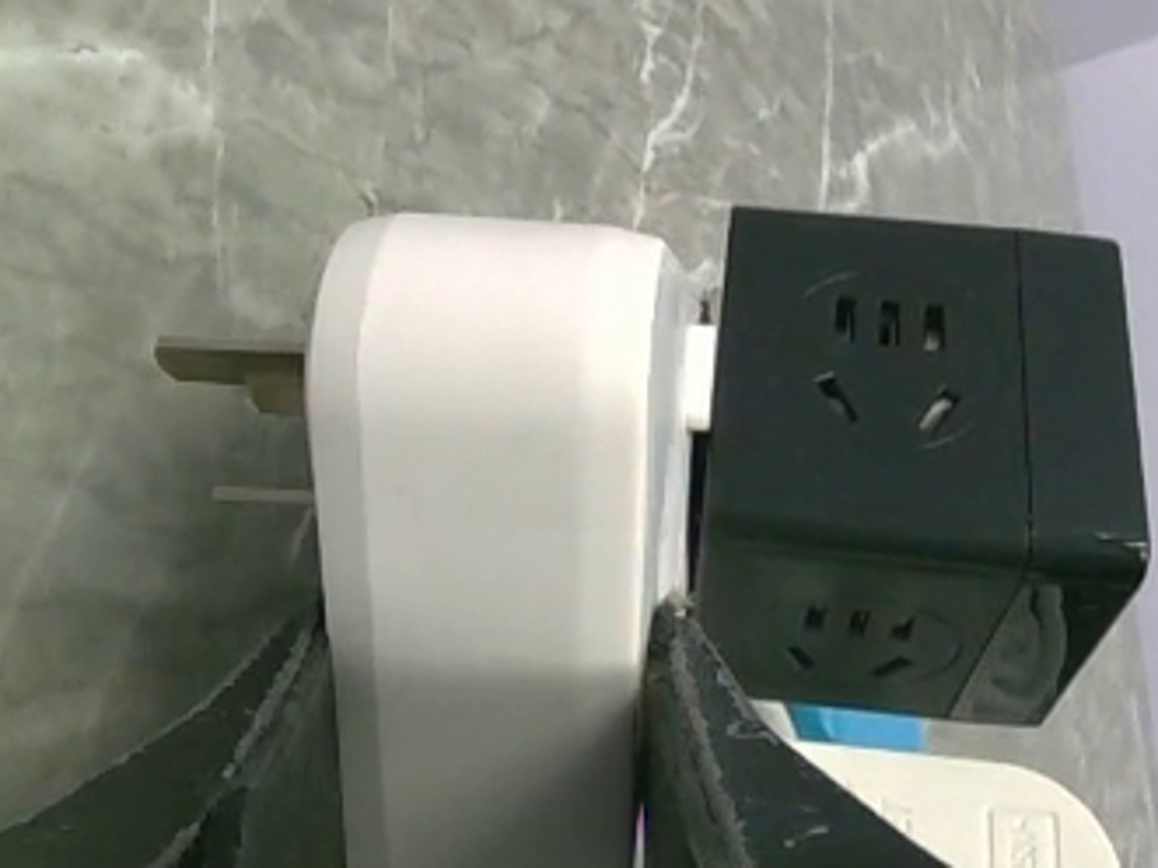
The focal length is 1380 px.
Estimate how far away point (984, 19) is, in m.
0.65
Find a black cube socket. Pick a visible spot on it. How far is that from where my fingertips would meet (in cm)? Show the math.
Where the fingertips would meet: at (507, 641), depth ~ 14.9 cm
Black cube socket: at (921, 523), depth ~ 17.8 cm
Forward = object depth - fingertip depth = 17.8 - 14.9 = 2.9 cm
Right of the fingertips ~ 5.3 cm
Down from the fingertips ~ -1.2 cm
Total distance = sqrt(forward**2 + right**2 + down**2) = sqrt(2.9**2 + 5.3**2 + (-1.2)**2) = 6.2 cm
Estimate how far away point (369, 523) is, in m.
0.12
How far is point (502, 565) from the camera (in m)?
0.12
